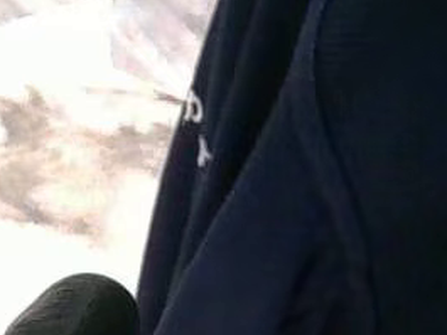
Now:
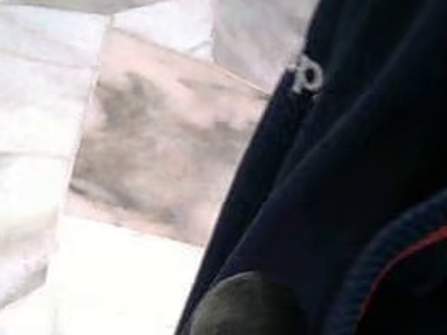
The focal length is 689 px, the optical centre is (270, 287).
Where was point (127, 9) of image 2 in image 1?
[17, 19]
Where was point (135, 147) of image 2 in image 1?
[40, 160]
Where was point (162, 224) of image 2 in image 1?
[77, 235]
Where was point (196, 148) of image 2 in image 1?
[103, 156]
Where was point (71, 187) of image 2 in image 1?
out of view
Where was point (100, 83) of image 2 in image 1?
out of view
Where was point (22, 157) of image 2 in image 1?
out of view
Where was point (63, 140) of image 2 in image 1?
out of view
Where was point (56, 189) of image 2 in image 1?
out of view
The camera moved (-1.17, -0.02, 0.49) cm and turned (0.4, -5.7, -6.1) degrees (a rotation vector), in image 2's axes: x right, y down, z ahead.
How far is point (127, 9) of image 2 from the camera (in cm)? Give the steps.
In image 1: (17, 19)
Lens distortion: small
Without the rotation = (17, 19) rotated by (-0.4, 5.7, 6.1) degrees = (121, 11)
Parallax in x = 121 − 127 = -6 px, too small to triangulate
Depth ≈ 114.8 cm
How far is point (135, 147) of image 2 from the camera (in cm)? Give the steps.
In image 1: (40, 160)
Lens distortion: small
Without the rotation = (40, 160) rotated by (-0.4, 5.7, 6.1) degrees = (128, 149)
Parallax in x = 128 − 135 = -7 px, too small to triangulate
Depth ≈ 100.3 cm
